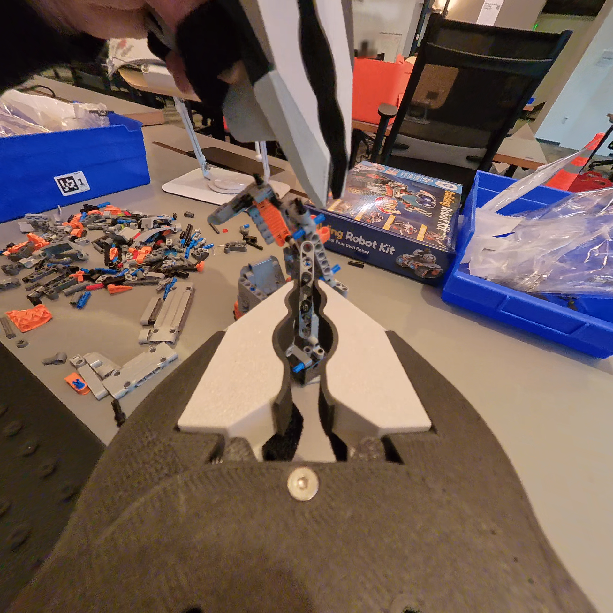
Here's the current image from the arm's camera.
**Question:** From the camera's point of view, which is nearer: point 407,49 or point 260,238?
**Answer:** Point 260,238

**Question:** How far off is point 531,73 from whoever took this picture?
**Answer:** 875 mm

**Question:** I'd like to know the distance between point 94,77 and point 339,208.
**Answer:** 2823 mm

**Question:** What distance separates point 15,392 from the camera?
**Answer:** 193 mm

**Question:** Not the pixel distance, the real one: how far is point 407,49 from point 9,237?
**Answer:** 6885 mm

